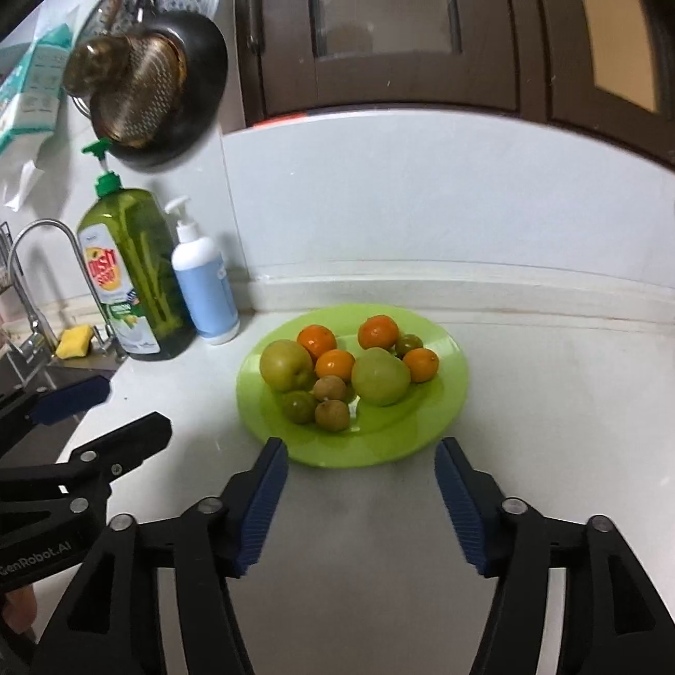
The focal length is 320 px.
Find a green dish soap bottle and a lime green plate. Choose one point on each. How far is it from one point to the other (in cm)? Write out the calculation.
Green dish soap bottle: at (127, 244), depth ≈ 26.6 cm
Lime green plate: at (381, 434), depth ≈ 25.0 cm
Gap across the image ≈ 32.8 cm
Depth gap = 26.6 − 25.0 = 1.6 cm
Total distance = √(gap across the image² + depth gap²) = √(32.8² + 1.6²) = 32.8 cm
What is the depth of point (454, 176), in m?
0.311
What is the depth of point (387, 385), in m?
0.259
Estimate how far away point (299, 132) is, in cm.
29.1
